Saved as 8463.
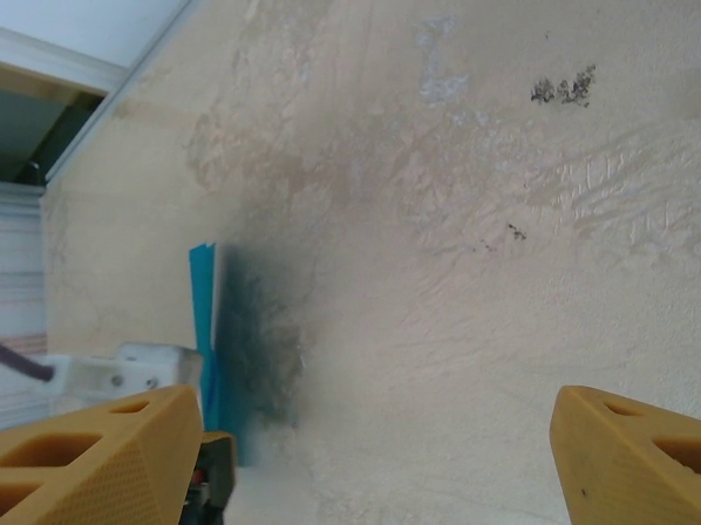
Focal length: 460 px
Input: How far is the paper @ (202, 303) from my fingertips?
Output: 32.6cm
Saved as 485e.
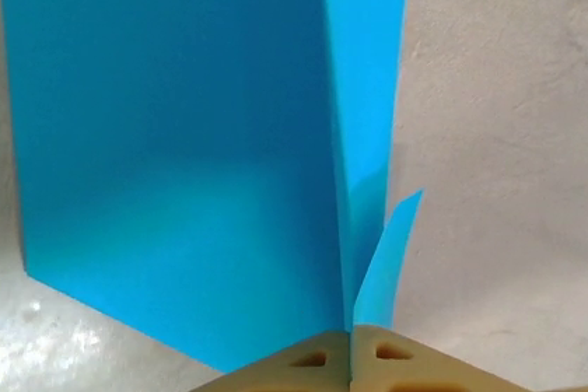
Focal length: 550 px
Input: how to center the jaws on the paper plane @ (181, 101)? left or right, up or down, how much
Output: left by 3.3cm, then up by 3.3cm
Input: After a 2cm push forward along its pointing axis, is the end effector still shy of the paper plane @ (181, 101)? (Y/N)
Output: Y
